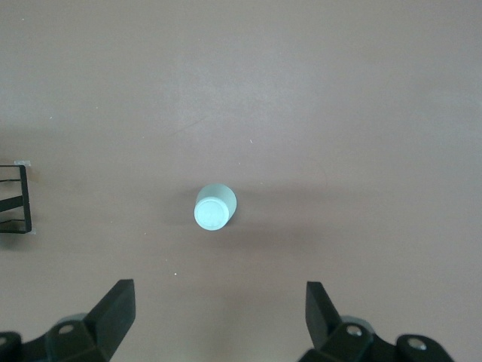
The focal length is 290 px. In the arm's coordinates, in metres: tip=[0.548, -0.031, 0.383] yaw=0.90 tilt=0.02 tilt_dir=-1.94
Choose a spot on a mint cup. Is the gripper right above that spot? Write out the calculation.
Mint cup: pixel (214, 208)
Going straight down, the gripper lands at: (239, 188)
Error right in the picture ≈ -0.039 m
Error up in the picture ≈ -0.020 m
Picture right, in the arm's axes = (cos(yaw), sin(yaw)) = (cos(0.90), sin(0.90)) = (0.622, 0.783)
Picture up, in the arm's axes = (-sin(yaw), cos(yaw)) = (-0.783, 0.622)
Move = error right × picture right + error up × picture up = -0.039 × (0.622, 0.783) + (-0.020) × (-0.783, 0.622) = (-0.009, -0.043) m
Goal = tip + move = (0.548, -0.031) + (-0.009, -0.043) = (0.539, -0.074) m
Length of the move = √((-0.009)² + (-0.043)²) = 0.044 m
Lined up (within 0.02 m)? 0.044 ≥ 0.02, so no
